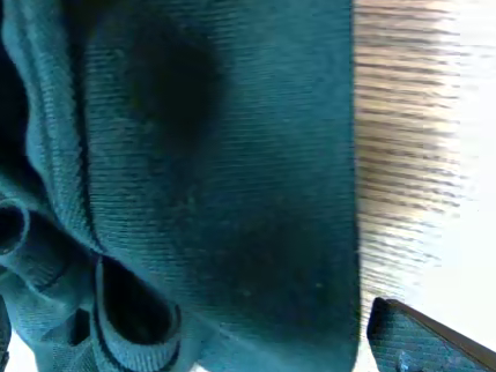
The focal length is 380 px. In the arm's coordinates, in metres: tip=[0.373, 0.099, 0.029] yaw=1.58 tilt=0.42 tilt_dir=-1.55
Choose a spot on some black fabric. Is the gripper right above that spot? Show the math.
Black fabric: at (199, 272)
Where the gripper would land: (247, 233)
Gap right in the picture ≈ 0.004 m
Gap up in the picture ≈ 0.020 m (measured parallel to the ground, though from here the point appears below the landing spot)
Picture right, in the arm's axes = (cos(yaw), sin(yaw)) = (cos(1.58), sin(1.58)) = (-0.009, 1.000)
Picture up, in the arm's axes = (-sin(yaw), cos(yaw)) = (-1.000, -0.009)
Move = gap right · picture right + gap up · picture up = 0.004 · (-0.009, 1.000) + 0.020 · (-1.000, -0.009) = (-0.020, 0.004) m
New position = tip + move = (0.373, 0.099) + (-0.020, 0.004) = (0.353, 0.103) m
Distance to move = √((-0.020)² + 0.004²) = 0.02040 m
Lined up (within 0.02 m)? 0.02040 ≥ 0.02, so no
